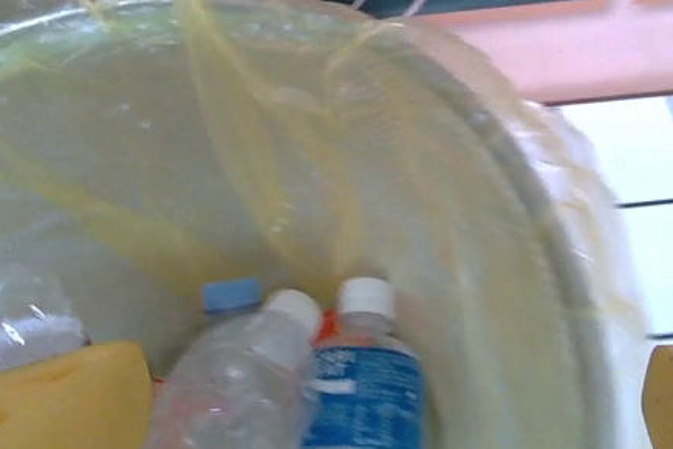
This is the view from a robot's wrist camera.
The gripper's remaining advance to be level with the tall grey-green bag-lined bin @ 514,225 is 8 centimeters.
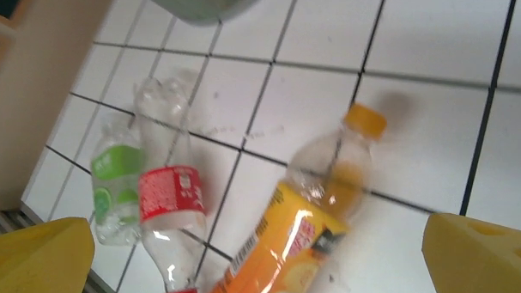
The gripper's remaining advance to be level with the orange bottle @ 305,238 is 10 centimeters.
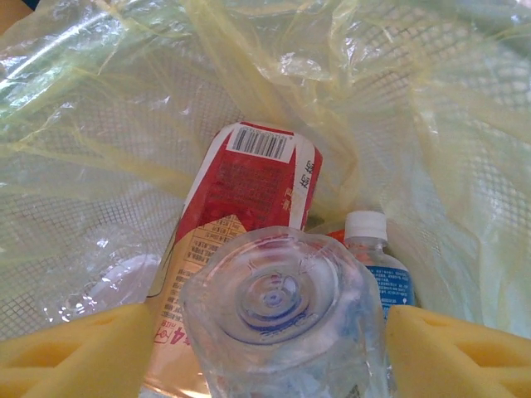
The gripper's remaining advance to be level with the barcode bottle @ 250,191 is 8 centimeters.
